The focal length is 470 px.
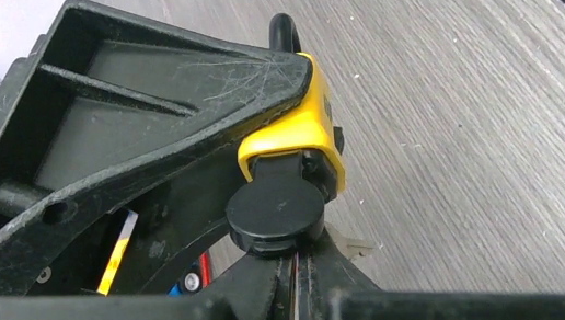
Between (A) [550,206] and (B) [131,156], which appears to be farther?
(A) [550,206]

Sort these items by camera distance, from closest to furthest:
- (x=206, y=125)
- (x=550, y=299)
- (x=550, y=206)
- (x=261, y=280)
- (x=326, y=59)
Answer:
(x=550, y=299)
(x=261, y=280)
(x=206, y=125)
(x=550, y=206)
(x=326, y=59)

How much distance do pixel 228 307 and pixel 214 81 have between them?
0.347ft

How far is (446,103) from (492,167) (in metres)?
0.052

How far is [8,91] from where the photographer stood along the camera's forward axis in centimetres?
15.6

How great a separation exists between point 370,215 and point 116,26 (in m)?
0.224

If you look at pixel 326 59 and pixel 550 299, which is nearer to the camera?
pixel 550 299

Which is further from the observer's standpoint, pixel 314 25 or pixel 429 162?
pixel 314 25

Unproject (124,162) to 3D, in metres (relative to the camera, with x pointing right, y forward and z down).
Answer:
(-0.043, 0.131, 0.001)

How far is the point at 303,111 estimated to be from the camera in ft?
0.444

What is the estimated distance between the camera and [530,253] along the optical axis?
25.0 centimetres

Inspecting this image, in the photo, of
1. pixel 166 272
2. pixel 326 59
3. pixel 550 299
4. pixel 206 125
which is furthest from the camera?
pixel 326 59

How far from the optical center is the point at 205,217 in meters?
0.184

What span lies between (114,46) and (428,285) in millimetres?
227

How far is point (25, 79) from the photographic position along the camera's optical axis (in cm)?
14.0

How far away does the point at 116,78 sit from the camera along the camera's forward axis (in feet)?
0.500

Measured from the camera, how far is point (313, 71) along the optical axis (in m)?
0.137

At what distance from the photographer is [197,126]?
0.442ft

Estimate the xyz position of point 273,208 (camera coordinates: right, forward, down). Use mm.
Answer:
(-2, 112, 11)

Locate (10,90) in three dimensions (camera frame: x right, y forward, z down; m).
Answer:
(-0.087, 0.155, -0.022)

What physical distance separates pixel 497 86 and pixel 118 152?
0.751 ft

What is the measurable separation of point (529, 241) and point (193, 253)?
0.182 meters

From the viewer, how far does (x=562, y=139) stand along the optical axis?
24.9 centimetres
